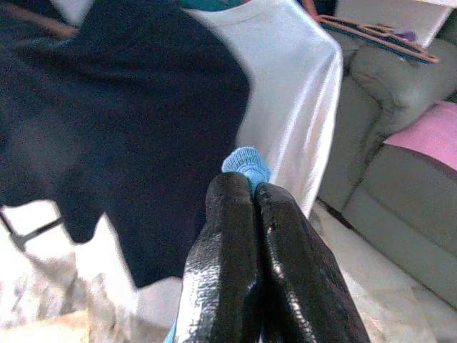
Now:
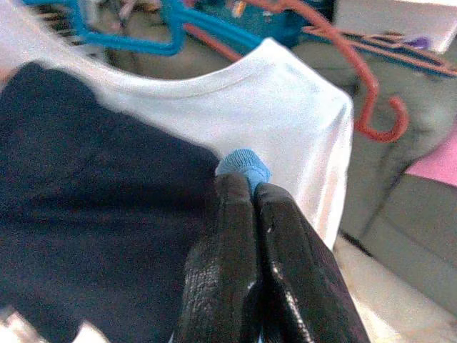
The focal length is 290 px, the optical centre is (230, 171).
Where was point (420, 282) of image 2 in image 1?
[390, 249]
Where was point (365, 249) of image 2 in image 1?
[346, 222]
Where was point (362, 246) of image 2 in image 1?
[342, 219]
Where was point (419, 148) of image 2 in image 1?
[396, 123]
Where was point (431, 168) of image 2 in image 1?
[406, 140]
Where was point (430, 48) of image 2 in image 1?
[416, 42]
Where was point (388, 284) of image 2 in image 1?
[362, 251]
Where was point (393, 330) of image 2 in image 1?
[363, 289]
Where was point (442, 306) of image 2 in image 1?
[406, 271]
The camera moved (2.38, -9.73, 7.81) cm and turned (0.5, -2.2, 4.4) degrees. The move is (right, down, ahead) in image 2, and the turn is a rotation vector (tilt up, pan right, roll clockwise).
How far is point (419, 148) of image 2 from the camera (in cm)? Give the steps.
Match in image 1: (396, 123)
Lens distortion: small
Corrected for the turn = (396, 123) rotated by (-0.5, 2.2, -4.4) degrees = (407, 111)
Disparity in y = 111 - 148 = -37 px
Pixels from centre = 111 - 171 = -60 px
Depth = (focal length × move down - pixels from centre × move ahead) / disparity = (290 × (-9.73) - (-60) × 7.81) / (-37) = (-2821.7 - (-468.6)) / (-37) = -2353.1 / (-37) = 63.6 cm
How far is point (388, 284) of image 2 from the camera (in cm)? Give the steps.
Match in image 1: (362, 251)
Lens distortion: small
Corrected for the turn = (362, 251) rotated by (-0.5, 2.2, -4.4) degrees = (382, 244)
Disparity in y = 244 - 284 = -40 px
Pixels from centre = 244 - 171 = 73 px
Depth = (focal length × move down - pixels from centre × move ahead) / disparity = (290 × (-9.73) - 73 × 7.81) / (-40) = (-2821.7 - 570.13) / (-40) = -3391.83 / (-40) = 84.8 cm
